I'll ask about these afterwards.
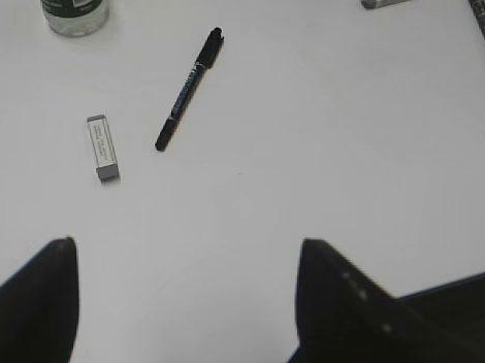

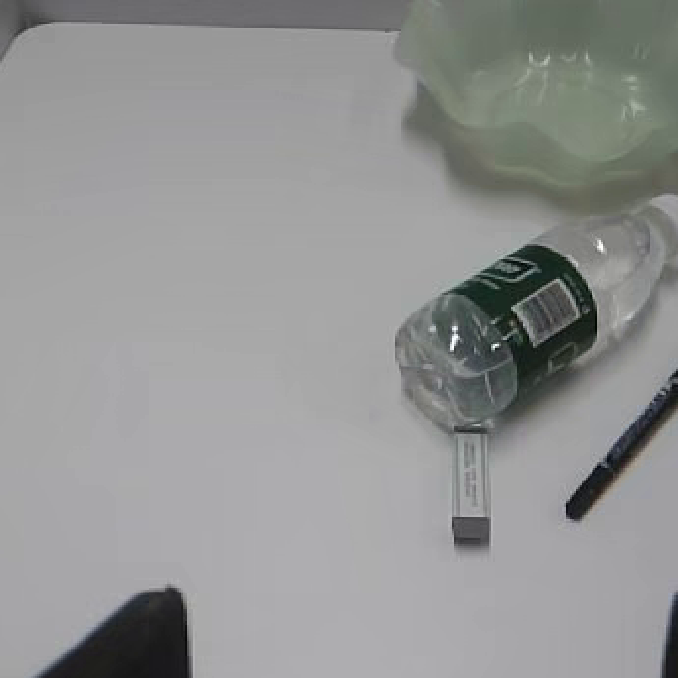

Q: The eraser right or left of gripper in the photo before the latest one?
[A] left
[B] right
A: A
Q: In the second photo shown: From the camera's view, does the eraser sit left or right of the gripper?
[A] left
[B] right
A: B
